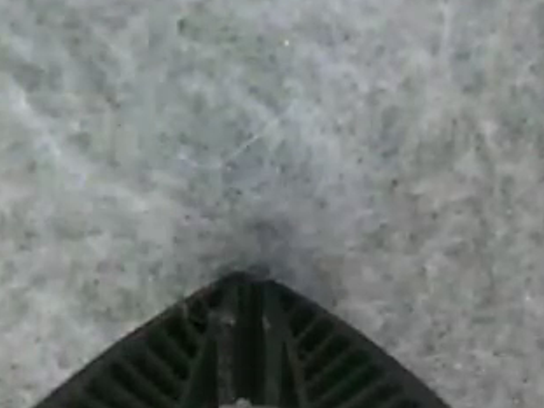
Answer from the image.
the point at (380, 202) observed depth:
11.7 cm.
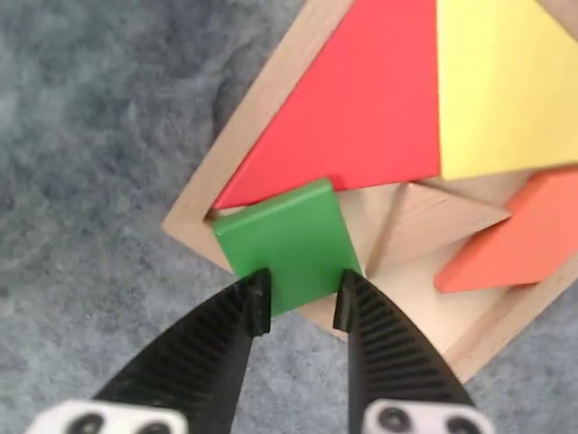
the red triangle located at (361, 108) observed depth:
11.7 cm.
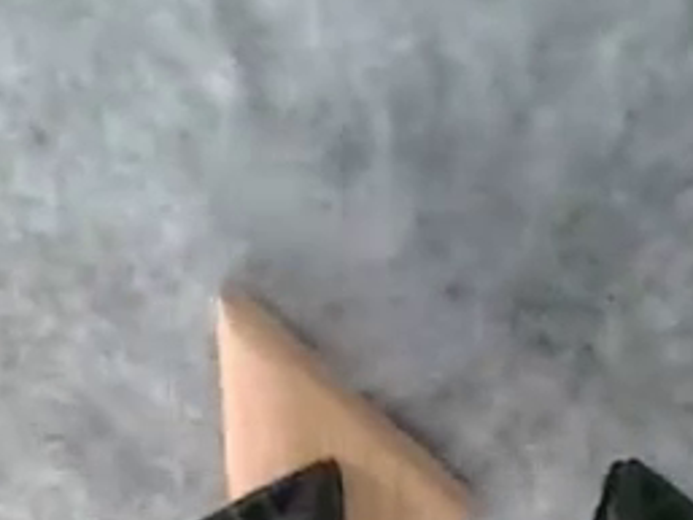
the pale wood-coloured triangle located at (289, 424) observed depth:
12.2 cm.
